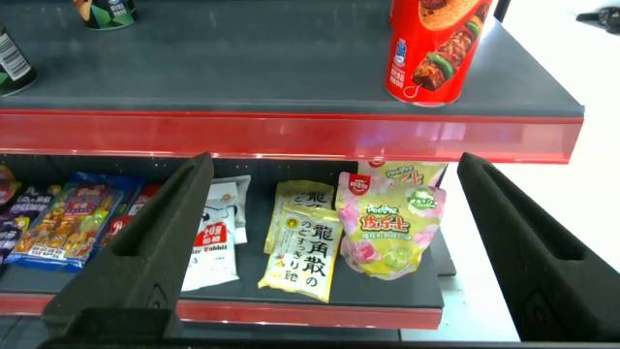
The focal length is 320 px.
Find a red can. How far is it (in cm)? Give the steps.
Pixel: (433, 48)
Opposite edges: (390, 47), (473, 54)
Span in pixels = √((473 − 390)² + (54 − 47)²) = 83 px
Physical span ≈ 6.2 cm
Distance from the camera = focal length × physical span / span in pixels = 320 × 6.2 / 83 = 23.9 cm
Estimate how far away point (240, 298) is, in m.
0.578
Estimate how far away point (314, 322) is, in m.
0.604
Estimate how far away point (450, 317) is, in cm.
107.2
